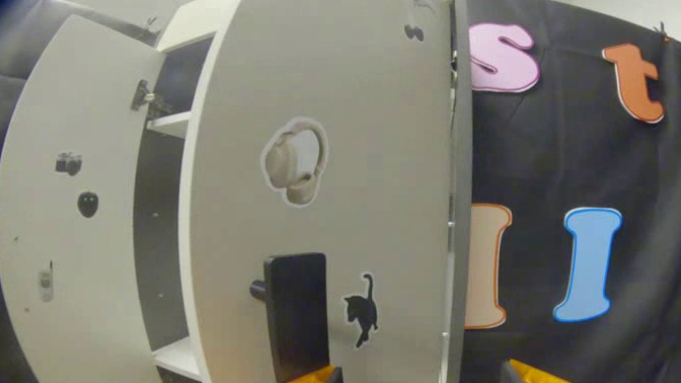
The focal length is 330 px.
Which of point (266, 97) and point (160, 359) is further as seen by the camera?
point (160, 359)

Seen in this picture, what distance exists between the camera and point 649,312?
49.5cm

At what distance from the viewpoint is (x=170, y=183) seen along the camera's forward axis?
569mm

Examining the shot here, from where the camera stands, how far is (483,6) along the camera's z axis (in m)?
0.689

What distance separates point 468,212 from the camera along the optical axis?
1.050 ft

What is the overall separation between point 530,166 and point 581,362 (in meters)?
0.595

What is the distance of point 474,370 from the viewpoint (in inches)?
24.67

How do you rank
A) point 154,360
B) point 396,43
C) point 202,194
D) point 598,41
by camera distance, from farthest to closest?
point 598,41 > point 154,360 > point 396,43 > point 202,194

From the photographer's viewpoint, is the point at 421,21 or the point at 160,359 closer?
the point at 421,21

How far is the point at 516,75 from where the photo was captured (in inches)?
25.47

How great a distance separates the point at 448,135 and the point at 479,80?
0.450m

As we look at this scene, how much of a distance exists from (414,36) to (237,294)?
11.35 inches

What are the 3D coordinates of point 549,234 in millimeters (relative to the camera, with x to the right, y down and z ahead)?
(460, 99, 606)

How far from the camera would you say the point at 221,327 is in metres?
0.126

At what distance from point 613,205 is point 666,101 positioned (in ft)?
1.363

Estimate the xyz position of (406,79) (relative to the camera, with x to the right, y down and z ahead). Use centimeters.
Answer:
(5.3, -11.3, 26.7)

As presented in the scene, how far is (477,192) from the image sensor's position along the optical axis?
0.655m

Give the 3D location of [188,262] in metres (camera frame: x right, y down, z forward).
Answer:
(-0.064, 0.030, 0.121)

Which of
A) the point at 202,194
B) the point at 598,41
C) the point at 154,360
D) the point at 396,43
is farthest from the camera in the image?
the point at 598,41

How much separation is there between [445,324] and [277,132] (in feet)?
0.944

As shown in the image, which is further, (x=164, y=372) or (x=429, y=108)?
(x=164, y=372)

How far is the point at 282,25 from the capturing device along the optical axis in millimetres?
160

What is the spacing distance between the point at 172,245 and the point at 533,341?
0.838 meters
